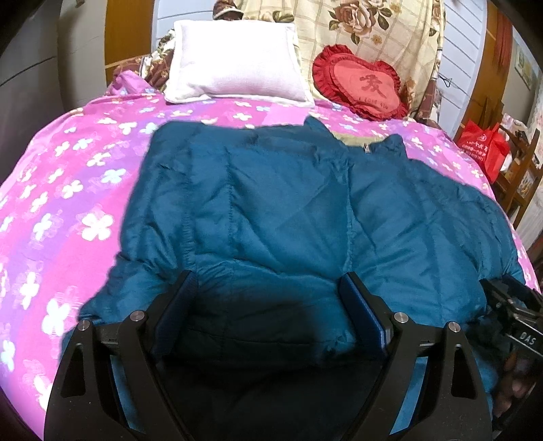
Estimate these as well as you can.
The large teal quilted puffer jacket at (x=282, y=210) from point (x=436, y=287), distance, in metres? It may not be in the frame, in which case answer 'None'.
0.111

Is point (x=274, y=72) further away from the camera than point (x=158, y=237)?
yes

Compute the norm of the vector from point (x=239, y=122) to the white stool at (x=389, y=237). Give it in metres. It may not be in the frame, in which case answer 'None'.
None

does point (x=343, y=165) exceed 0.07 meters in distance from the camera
yes

